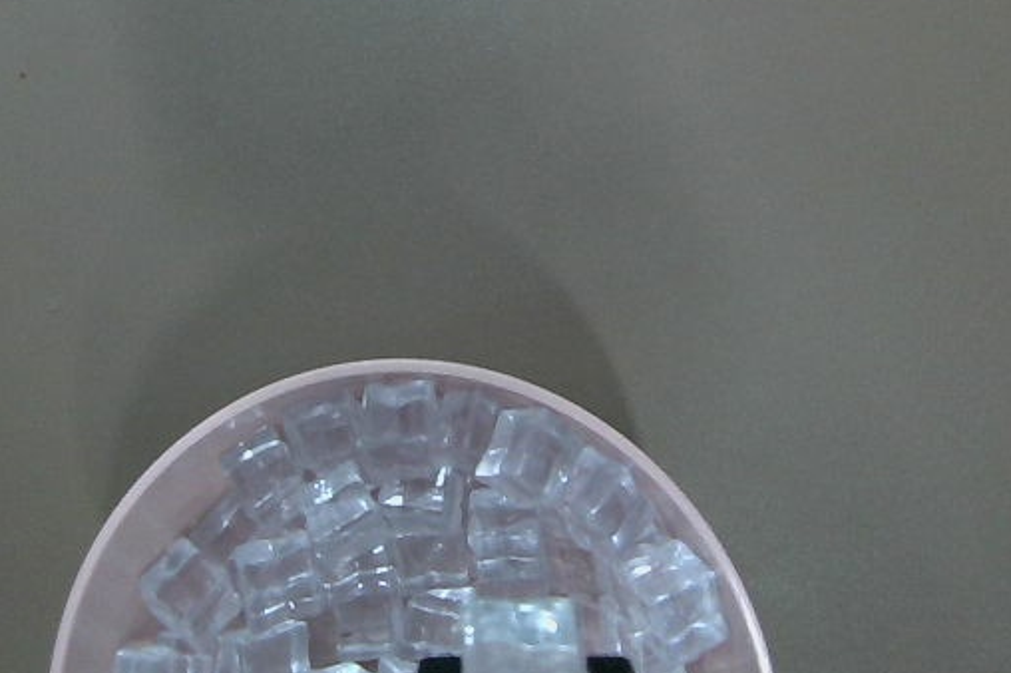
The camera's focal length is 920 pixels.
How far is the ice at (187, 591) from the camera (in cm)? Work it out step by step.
True size ≈ 3.0 cm
Opposite edges: (156, 560), (222, 626)
Size in the image = √((222 - 156)² + (626 - 560)²) = 93 px
Distance = focal length × true size / size in the image = 920 × 3.0 / 93 = 29.7 cm
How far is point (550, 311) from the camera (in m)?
0.351
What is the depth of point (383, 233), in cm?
35.8
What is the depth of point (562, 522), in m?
0.283
